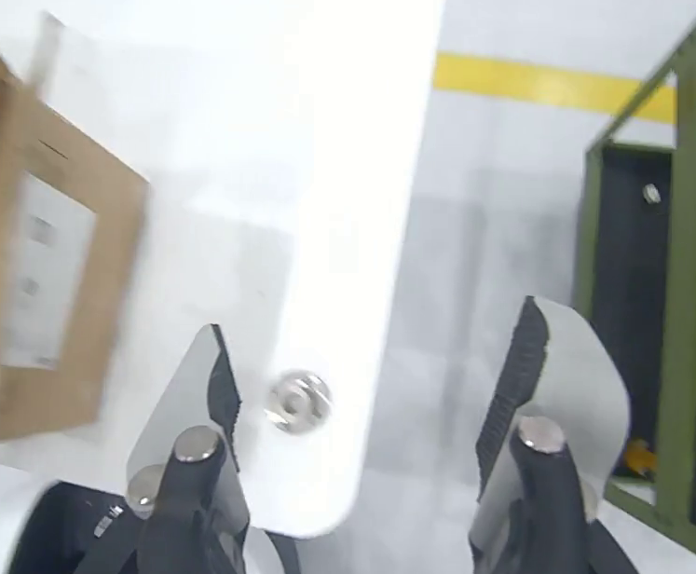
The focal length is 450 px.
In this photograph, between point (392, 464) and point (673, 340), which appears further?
point (392, 464)

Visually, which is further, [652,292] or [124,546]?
[652,292]

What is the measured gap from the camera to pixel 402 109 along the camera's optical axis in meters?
0.426

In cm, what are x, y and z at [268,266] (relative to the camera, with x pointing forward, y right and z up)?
(41.8, -7.5, 1.7)

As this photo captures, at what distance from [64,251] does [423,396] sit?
756 millimetres

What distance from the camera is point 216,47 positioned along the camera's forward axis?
46.3 centimetres

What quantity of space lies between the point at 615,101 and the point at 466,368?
28.32 inches

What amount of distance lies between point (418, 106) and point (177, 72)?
240mm

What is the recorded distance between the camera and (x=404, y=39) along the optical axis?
438 millimetres

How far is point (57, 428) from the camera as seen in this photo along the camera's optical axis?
36.1cm

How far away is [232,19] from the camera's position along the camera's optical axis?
46.6 centimetres

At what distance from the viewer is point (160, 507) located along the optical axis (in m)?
0.076

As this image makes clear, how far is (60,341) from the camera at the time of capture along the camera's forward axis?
35.9cm

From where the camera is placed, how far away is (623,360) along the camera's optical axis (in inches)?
31.65

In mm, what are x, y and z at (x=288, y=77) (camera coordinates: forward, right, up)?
(447, -59, 198)

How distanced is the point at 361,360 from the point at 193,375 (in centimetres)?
28.7

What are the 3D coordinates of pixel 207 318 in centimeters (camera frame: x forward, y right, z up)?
(41.7, -13.2, -3.0)

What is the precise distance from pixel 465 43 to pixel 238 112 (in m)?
0.864

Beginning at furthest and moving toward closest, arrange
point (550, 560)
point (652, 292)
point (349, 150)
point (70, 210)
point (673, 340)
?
point (652, 292)
point (673, 340)
point (349, 150)
point (70, 210)
point (550, 560)

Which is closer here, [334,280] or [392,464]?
[334,280]

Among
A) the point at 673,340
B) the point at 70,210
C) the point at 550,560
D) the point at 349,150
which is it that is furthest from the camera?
the point at 673,340

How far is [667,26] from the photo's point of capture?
104.8 centimetres

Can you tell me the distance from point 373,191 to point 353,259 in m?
0.065
